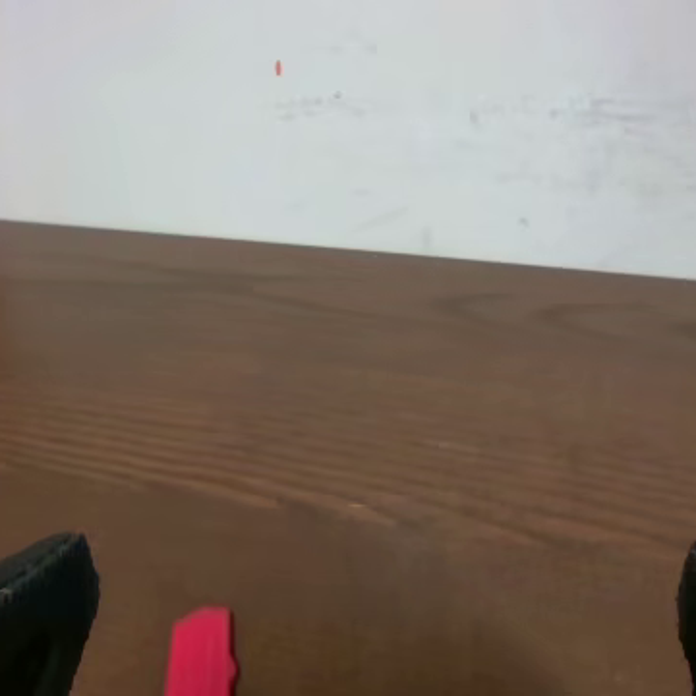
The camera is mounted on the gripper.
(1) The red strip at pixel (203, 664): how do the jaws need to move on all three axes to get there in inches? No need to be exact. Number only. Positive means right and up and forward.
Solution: (-3, -6, 4)
